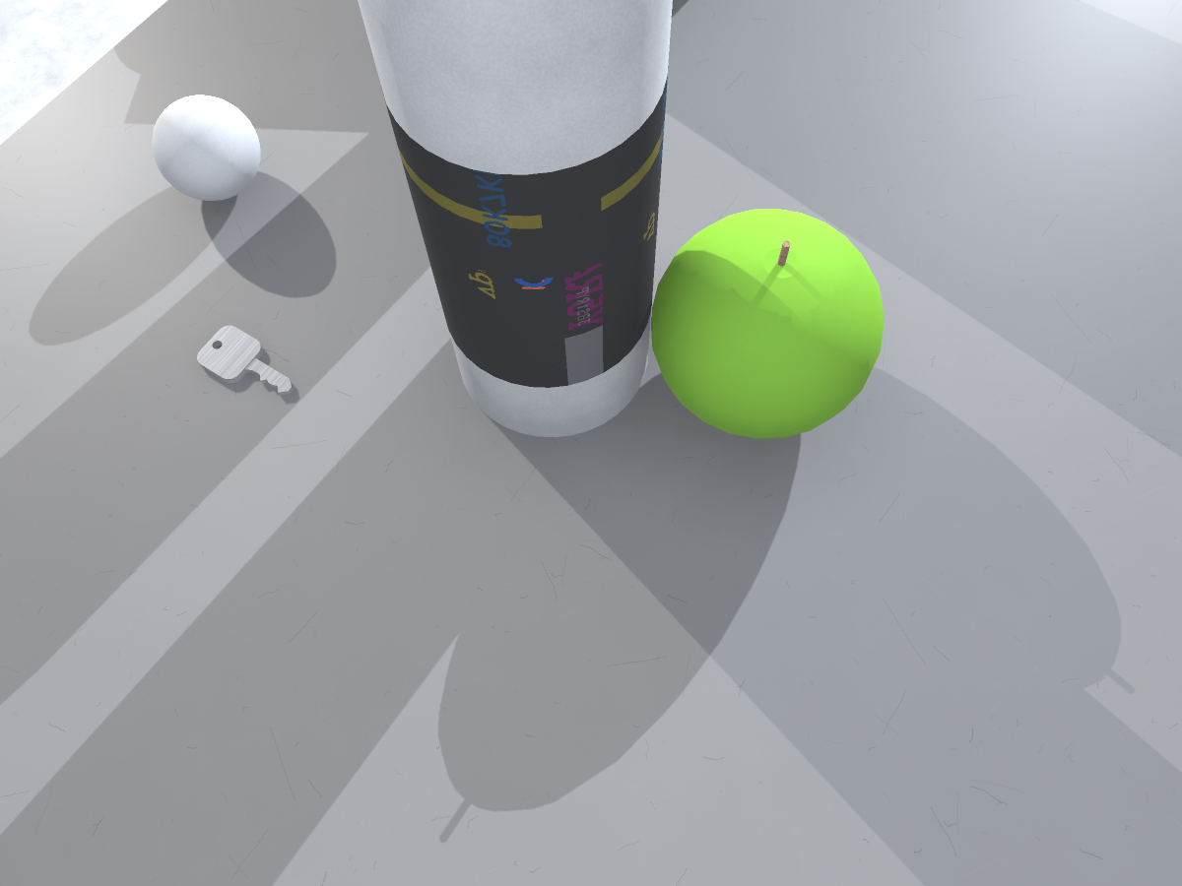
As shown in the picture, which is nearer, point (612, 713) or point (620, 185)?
point (620, 185)

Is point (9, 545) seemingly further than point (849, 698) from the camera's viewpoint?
Yes

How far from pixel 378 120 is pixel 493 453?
17.8 centimetres

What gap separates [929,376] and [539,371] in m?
0.16

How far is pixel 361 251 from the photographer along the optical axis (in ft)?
1.38

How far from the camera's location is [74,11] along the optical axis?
1.79 meters

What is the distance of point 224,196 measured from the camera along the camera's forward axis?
41.8 centimetres

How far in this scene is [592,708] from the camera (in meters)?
0.34

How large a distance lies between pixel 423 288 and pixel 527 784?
20.2 centimetres

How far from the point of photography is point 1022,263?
412mm

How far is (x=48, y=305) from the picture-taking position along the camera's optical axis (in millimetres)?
411

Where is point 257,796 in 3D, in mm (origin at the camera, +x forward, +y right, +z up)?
(326, -110, -117)

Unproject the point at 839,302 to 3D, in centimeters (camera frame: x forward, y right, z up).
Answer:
(32.1, 8.1, 4.6)

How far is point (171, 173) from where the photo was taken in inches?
15.93

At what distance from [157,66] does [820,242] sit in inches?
13.12

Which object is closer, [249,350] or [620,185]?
[620,185]

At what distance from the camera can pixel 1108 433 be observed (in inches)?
14.86

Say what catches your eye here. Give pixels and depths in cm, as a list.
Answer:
- key (239, 359): 39.4 cm
